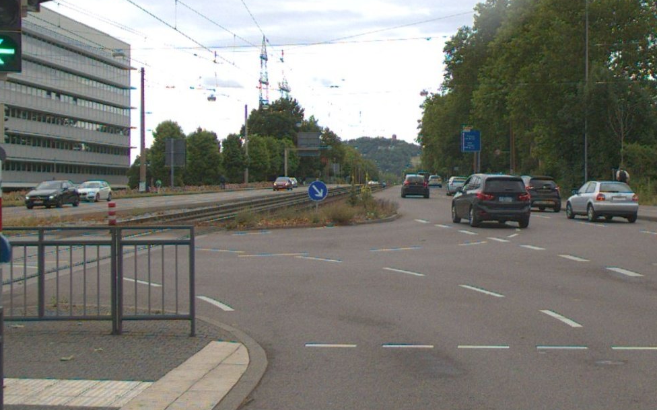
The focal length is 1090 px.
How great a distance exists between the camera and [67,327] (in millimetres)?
11036

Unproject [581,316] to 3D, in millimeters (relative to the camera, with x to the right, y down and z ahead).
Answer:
(2901, 1227, 12302)

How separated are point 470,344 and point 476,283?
19.6 ft

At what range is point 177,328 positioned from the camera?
1087 centimetres

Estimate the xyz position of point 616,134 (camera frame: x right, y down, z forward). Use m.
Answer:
(16.59, -3.89, 61.40)

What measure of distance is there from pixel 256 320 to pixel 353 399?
14.4 feet

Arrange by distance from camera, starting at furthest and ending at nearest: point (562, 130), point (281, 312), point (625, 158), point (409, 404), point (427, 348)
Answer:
point (562, 130) > point (625, 158) > point (281, 312) > point (427, 348) > point (409, 404)

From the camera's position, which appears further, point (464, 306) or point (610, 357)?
point (464, 306)

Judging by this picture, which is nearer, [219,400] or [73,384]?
[219,400]

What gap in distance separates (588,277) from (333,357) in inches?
338

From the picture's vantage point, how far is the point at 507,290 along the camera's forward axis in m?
15.4

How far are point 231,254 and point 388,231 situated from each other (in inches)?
362

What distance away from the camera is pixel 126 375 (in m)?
8.64

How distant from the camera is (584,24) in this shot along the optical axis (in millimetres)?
64791

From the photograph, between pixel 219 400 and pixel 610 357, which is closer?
pixel 219 400

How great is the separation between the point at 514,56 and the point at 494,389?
64003 mm

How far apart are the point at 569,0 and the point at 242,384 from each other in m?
61.9

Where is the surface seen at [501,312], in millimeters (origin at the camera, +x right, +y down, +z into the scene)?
(2049, 1214, 12804)

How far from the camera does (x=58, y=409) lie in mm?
7445

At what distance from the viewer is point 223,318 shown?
12.2 m

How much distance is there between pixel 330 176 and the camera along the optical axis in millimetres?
33293

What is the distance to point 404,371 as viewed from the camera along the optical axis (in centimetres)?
897

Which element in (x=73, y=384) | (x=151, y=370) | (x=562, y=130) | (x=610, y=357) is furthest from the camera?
(x=562, y=130)
